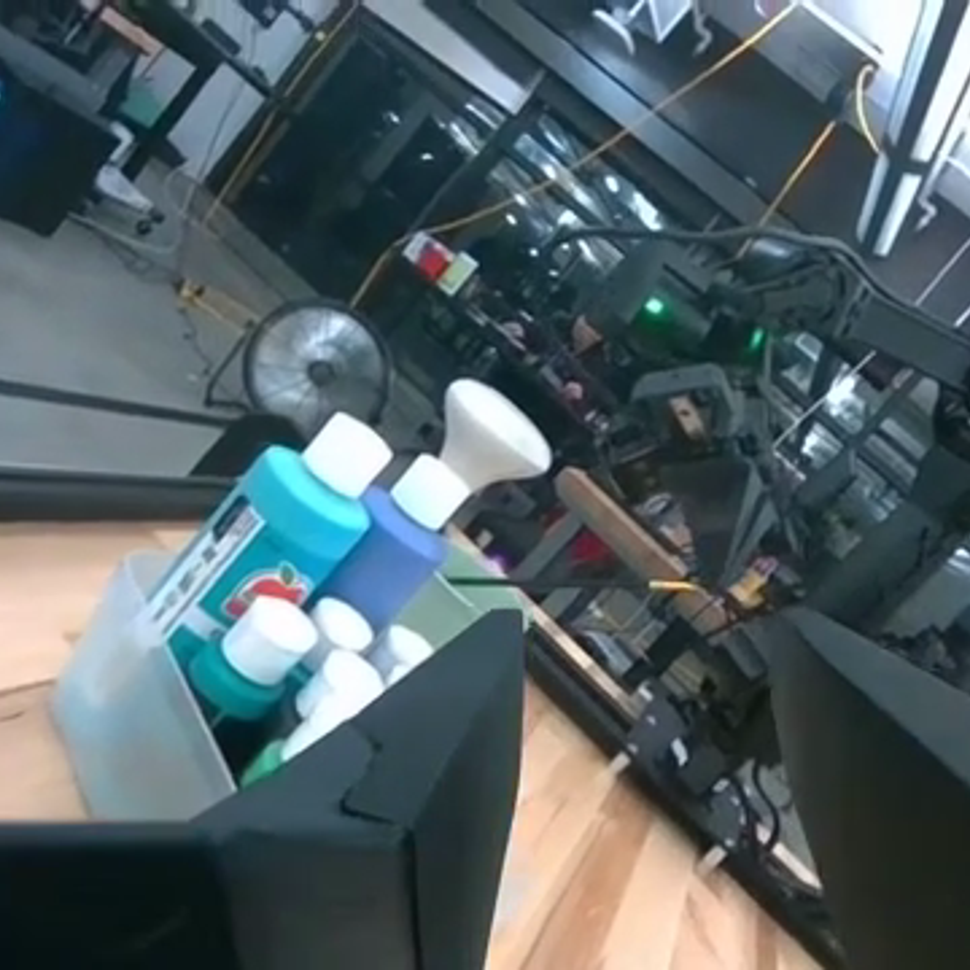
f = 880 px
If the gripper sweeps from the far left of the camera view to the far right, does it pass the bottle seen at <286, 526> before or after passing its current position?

before

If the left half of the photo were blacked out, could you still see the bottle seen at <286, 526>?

no

